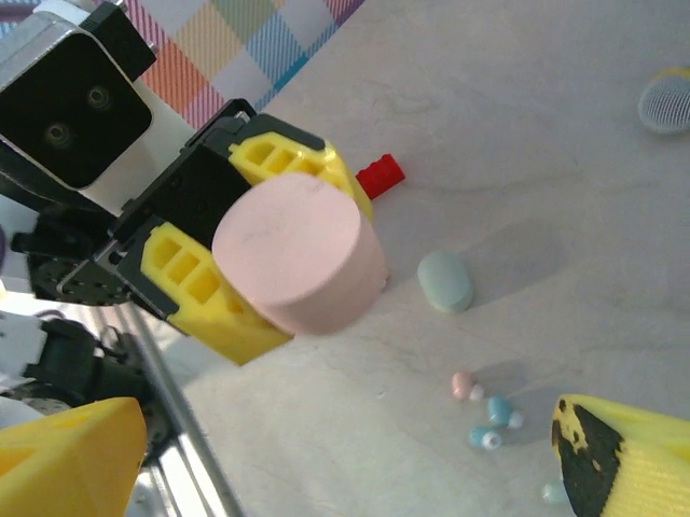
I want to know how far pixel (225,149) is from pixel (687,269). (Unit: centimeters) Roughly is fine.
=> roughly 34 centimeters
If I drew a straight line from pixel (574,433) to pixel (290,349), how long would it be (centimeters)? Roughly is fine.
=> I'd say 38 centimeters.
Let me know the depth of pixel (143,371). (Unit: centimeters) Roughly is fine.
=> About 53 centimeters from the camera.
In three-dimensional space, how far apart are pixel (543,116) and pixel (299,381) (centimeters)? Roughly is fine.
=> 37 centimeters or so.
